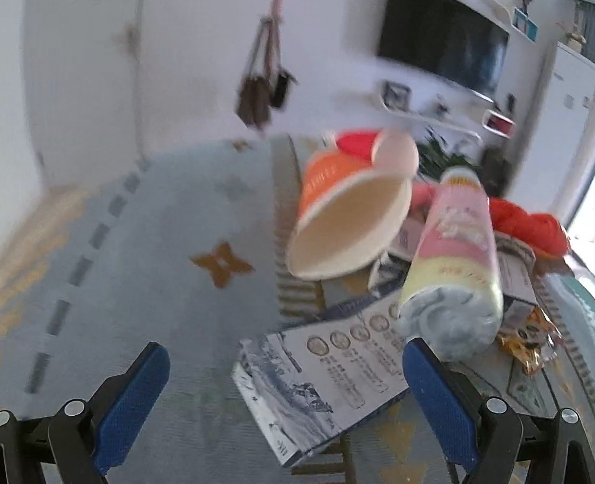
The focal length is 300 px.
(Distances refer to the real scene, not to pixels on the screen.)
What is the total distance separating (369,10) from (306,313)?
5.957 feet

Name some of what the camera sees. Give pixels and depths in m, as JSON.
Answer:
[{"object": "pink bottle", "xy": [453, 276], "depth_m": 0.113}, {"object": "orange paper cup", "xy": [350, 222], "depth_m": 0.187}, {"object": "patterned tablecloth", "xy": [170, 280], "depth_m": 0.183}, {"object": "flat white-and-blue carton", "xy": [326, 383], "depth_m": 0.114}, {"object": "snack wrapper", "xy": [526, 349], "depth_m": 0.170}]

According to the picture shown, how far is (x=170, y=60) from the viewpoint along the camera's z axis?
1.285 m

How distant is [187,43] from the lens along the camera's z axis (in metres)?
1.249

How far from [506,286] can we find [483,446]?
17.1 cm

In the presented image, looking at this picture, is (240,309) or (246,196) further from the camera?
(246,196)

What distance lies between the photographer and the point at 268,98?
4.204ft

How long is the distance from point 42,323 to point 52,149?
194.3 cm

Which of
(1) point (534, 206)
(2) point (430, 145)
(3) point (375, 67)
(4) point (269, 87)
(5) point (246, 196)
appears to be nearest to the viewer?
(5) point (246, 196)

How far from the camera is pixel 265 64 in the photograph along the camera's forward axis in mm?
1242

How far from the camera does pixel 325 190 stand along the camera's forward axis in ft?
0.602

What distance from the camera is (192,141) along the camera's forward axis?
5.309ft

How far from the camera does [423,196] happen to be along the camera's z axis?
0.237m

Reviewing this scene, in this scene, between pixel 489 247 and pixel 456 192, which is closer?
pixel 489 247

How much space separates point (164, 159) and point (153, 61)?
1.439 metres

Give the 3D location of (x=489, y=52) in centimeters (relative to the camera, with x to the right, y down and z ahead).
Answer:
(136.8, -137.0, 147.7)

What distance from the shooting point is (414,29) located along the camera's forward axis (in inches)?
53.65

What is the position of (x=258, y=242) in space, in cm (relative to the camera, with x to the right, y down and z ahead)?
(-3.0, 0.0, 23.1)
